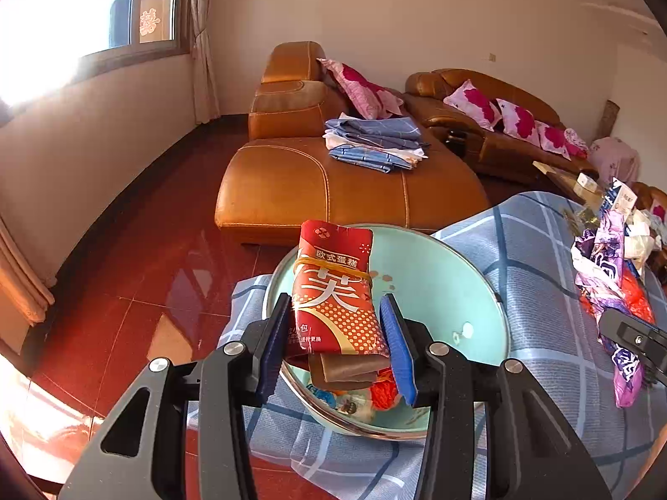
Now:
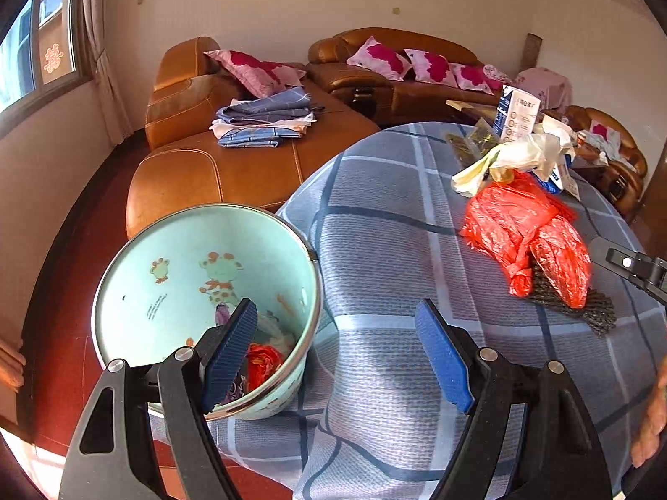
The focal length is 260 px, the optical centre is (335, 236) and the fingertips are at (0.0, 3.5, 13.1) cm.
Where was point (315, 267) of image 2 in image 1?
[501, 308]
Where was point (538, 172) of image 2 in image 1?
[635, 262]
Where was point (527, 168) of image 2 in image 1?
[630, 258]
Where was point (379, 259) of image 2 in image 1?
[546, 309]
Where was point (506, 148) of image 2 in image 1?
[624, 243]
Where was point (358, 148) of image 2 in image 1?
[510, 209]
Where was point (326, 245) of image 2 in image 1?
[513, 292]
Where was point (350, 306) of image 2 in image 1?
[535, 342]
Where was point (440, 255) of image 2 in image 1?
[571, 313]
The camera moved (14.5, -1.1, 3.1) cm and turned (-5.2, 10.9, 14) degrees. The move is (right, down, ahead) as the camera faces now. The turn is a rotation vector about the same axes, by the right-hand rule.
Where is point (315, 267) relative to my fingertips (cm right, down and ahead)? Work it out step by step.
In image 1: (501, 308)
Lens distortion: too large to triangulate
Depth by eye ≈ 20.8 cm
Right of the camera = (x - centre x) * depth / focal length = (315 - 335) * 20.8 / 260 = -1.6 cm
Down from the camera = (y - centre y) * depth / focal length = (267 - 236) * 20.8 / 260 = 2.5 cm
From the fingertips = (right, down, depth) - fingertips = (-1.6, 2.5, 20.8) - (0.0, 3.5, 13.1) = (-1.6, -1.0, 7.7) cm
Between the fingers? no
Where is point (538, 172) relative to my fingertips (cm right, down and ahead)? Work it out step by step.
In image 1: (635, 262)
Lens distortion: too large to triangulate
Depth by eye ≈ 18.4 cm
Right of the camera ≈ 19.1 cm
Down from the camera ≈ -6.0 cm
From the fingertips = (right, down, depth) - fingertips = (19.1, -6.0, 18.4) - (0.0, 3.5, 13.1) = (19.1, -9.5, 5.3) cm
Between the fingers? no
